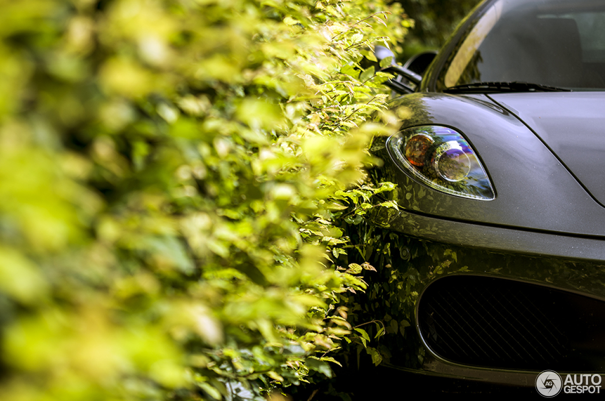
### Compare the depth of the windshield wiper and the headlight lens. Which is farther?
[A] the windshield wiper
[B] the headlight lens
A

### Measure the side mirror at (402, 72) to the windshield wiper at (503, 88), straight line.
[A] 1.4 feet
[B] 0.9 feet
A

